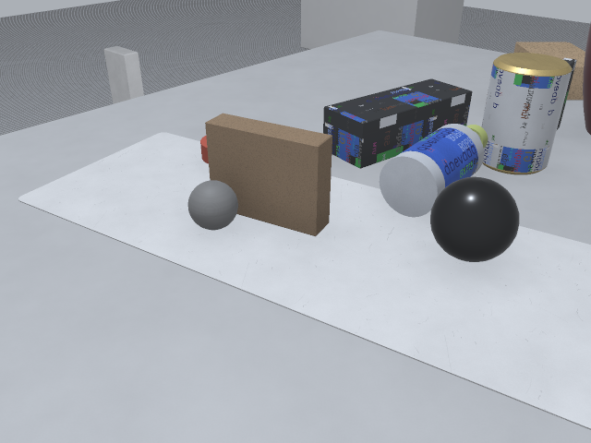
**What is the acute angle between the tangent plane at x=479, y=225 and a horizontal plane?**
67 degrees

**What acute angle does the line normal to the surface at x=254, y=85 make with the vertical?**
0 degrees

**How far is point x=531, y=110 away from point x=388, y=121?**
140 mm

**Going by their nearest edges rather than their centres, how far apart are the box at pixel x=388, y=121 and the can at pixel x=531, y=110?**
48 mm

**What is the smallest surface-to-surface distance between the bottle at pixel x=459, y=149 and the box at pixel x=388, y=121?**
45 mm

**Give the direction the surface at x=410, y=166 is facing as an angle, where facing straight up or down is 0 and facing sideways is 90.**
90 degrees

